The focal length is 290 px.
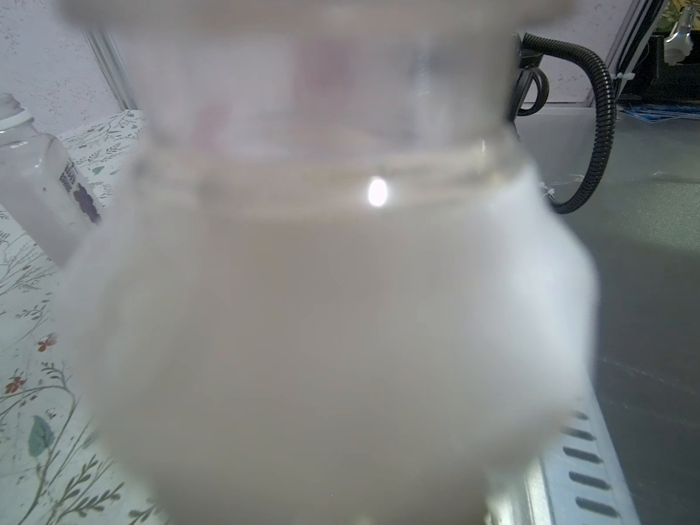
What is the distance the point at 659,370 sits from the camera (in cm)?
20.5

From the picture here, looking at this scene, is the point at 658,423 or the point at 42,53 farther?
the point at 42,53

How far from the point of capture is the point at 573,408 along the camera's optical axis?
7.16 inches

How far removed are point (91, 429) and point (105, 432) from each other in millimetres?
46

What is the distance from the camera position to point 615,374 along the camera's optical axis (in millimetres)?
204

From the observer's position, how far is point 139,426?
150 mm

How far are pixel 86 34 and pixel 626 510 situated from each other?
103.9cm

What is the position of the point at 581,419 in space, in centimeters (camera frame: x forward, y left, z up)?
(18.5, -13.9, -8.9)

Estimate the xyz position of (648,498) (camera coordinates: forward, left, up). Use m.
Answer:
(0.160, -0.152, -0.113)

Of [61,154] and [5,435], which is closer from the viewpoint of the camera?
[5,435]

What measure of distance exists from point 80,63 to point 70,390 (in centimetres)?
75.7

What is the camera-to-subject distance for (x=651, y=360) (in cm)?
20.9

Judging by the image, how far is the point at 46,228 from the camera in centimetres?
22.6

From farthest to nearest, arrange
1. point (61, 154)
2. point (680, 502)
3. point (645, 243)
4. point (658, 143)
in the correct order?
point (658, 143) → point (645, 243) → point (61, 154) → point (680, 502)

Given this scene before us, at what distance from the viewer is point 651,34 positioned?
0.475m

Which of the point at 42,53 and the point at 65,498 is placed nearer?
the point at 65,498

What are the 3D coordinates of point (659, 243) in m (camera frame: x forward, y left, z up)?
(0.287, -0.286, 0.017)

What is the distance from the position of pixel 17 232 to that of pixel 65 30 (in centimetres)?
50.8

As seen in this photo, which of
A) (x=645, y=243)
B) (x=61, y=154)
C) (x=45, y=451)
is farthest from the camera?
(x=645, y=243)

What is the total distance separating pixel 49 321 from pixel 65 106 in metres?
0.618

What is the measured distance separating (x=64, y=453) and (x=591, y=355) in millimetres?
353

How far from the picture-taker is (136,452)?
0.147 meters

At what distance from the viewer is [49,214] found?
223 millimetres
